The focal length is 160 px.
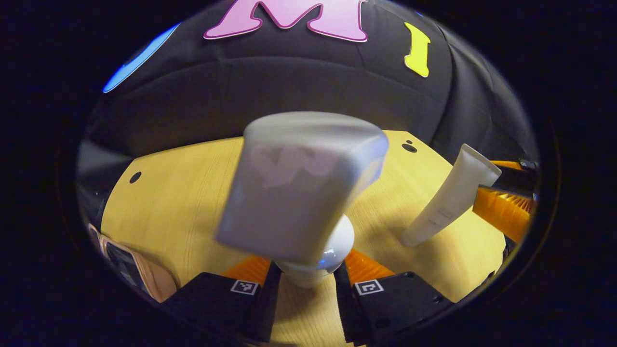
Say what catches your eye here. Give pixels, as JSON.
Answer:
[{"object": "suitcase", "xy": [140, 272]}, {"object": "pump bottle", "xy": [301, 193]}]

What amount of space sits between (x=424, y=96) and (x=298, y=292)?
70.7 cm

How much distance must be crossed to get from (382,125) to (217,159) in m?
0.517

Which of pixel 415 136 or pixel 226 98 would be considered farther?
pixel 415 136

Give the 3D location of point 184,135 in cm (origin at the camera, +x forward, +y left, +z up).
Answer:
(31.9, 35.0, 13.3)

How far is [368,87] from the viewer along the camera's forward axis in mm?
331

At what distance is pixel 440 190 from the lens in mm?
121

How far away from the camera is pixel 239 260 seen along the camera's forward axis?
160 millimetres

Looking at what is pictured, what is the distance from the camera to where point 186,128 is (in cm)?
30.3

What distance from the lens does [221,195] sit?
24.3 centimetres

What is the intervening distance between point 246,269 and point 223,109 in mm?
373

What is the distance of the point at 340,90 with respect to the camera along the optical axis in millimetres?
329

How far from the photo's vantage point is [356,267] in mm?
93

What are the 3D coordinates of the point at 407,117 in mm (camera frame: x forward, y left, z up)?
(443, -363, 249)

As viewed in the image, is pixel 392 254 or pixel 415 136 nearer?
pixel 392 254

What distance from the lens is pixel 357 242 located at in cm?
18.6

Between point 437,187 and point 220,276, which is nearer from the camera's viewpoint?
point 220,276

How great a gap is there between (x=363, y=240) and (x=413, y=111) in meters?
0.546
